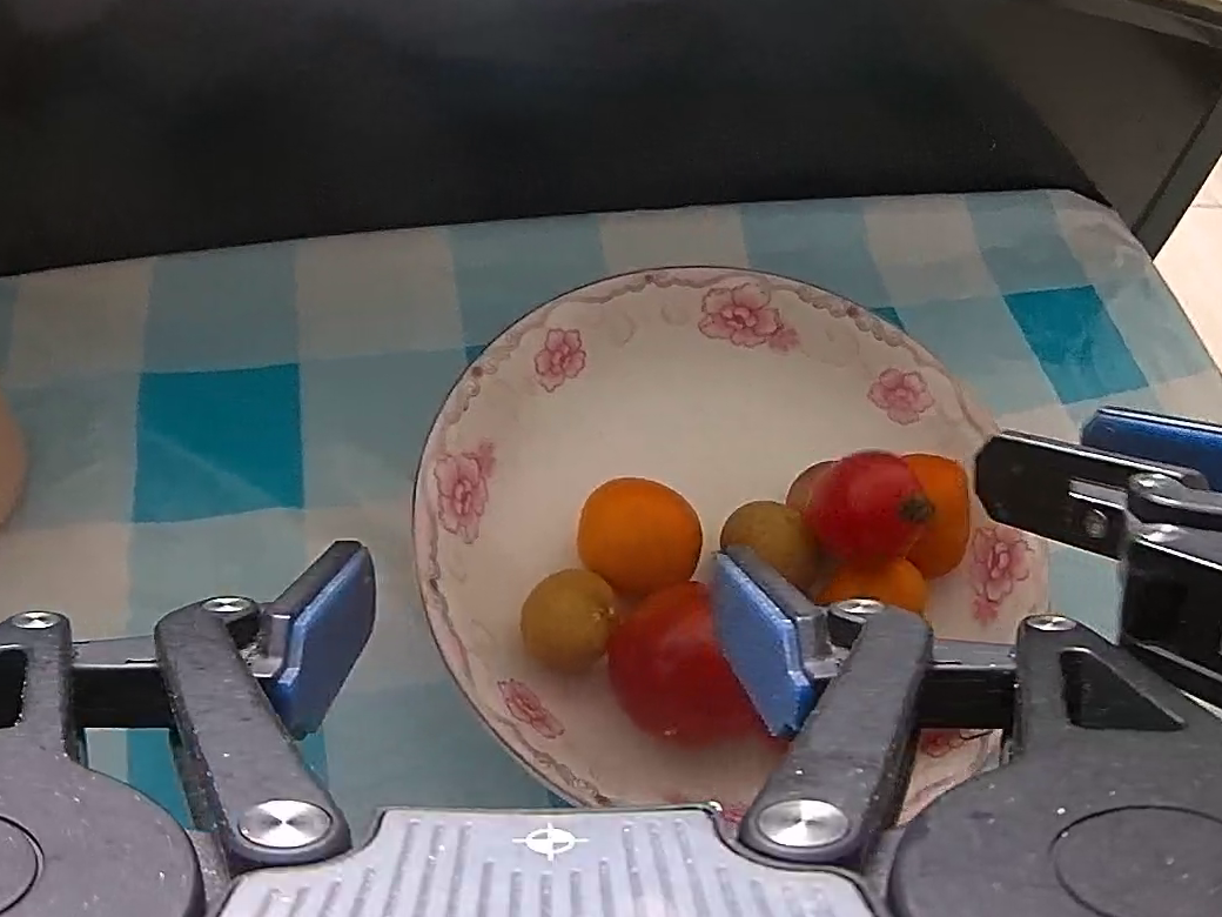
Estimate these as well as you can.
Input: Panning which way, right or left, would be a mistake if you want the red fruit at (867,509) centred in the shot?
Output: Left
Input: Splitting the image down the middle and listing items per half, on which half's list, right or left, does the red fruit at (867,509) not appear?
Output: Left
